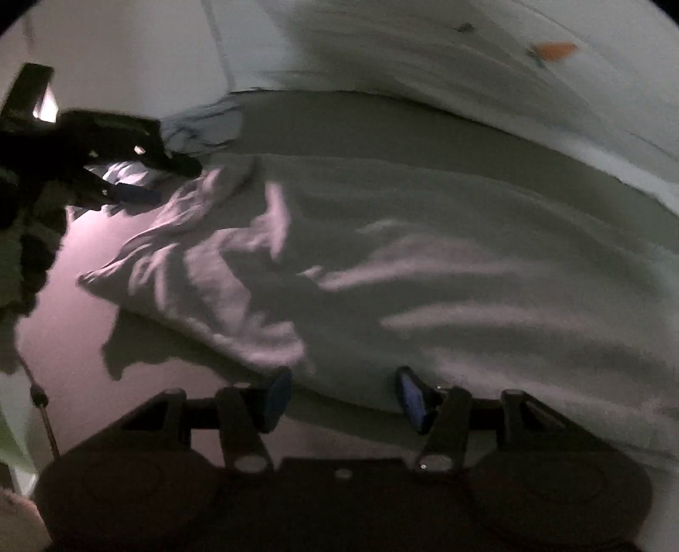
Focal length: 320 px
**Question:** Q: distance between the point at (x=500, y=266) and the point at (x=350, y=388)? Give it in centimeters.
**Answer:** 15.9

**Question:** Which is the closer of the two, the point at (x=350, y=388) or the point at (x=318, y=95)?
**Answer:** point at (x=350, y=388)

**Question:** In this picture, how far from the camera is the point at (x=500, y=266)? Give it in centimeters.
**Answer:** 24.0

**Question:** distance from camera to the point at (x=187, y=104)? Give it in centimeters.
**Answer:** 55.1

**Question:** Say the depth of the point at (x=421, y=336). Give it in centimeters.
**Answer:** 20.8

**Question:** In terms of depth, which comes first from the camera: the point at (x=348, y=243) or the point at (x=431, y=131)?
**Answer:** point at (x=348, y=243)

